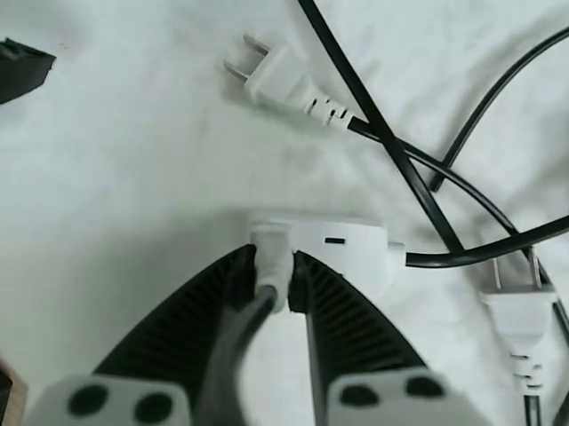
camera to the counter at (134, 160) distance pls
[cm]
That's 15.8 cm.
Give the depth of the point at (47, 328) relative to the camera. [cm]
15.9 cm.
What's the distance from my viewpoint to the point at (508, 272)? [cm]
It's 15.3 cm away.
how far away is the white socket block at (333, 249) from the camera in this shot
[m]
It's roughly 0.145 m from the lens.
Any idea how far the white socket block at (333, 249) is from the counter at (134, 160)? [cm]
Roughly 8.4 cm.
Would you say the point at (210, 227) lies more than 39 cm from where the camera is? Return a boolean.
false
